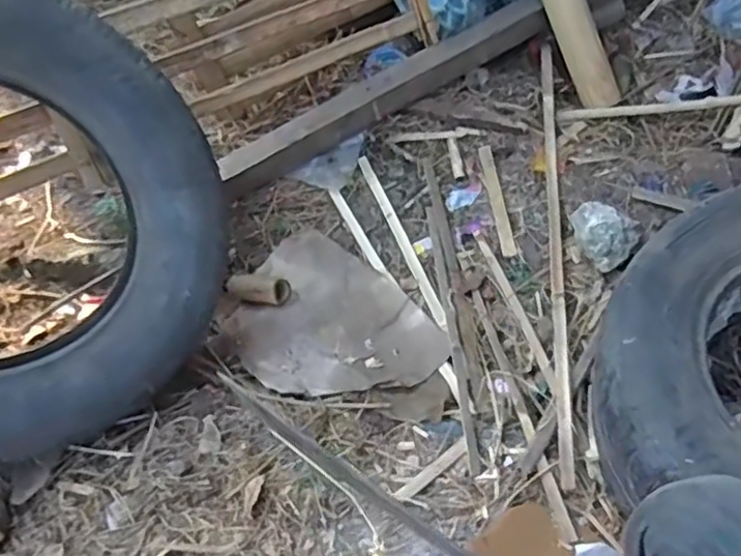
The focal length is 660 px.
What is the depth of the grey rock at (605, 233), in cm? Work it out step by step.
Edges: (577, 208), (629, 260)
True span ≈ 11.8 cm
Span in the image = √((629 − 577)² + (260 − 208)²) = 74 px
Distance from the camera = focal length × true span ÷ span in the image = 660 × 11.8 ÷ 74 = 105.2 cm
